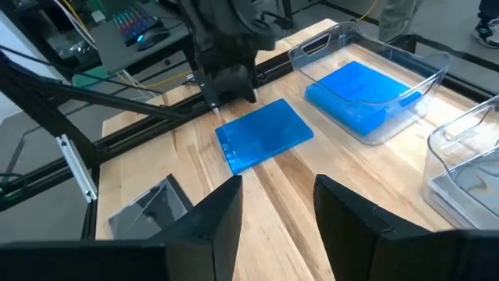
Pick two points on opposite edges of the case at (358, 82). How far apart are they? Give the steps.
Real size ≈ 27.4 cm
Opposite edges: (291, 60), (427, 105)
Size in the image = √((427 - 291)² + (105 - 60)²) = 143 px
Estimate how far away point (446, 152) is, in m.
0.40
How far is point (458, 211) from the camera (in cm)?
32.4
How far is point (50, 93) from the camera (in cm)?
47.6
